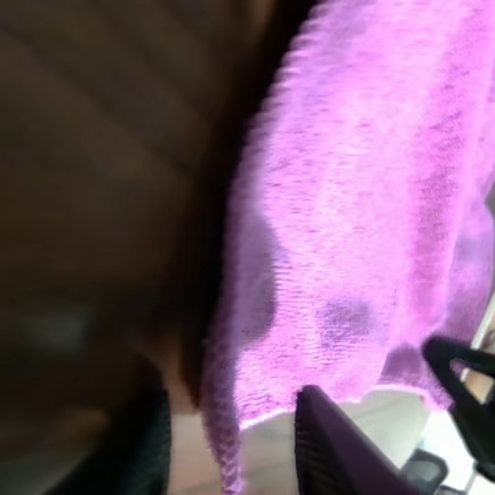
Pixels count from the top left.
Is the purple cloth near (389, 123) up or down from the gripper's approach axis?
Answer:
It's up.
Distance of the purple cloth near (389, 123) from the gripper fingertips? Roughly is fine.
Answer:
Looks like 9 centimetres.
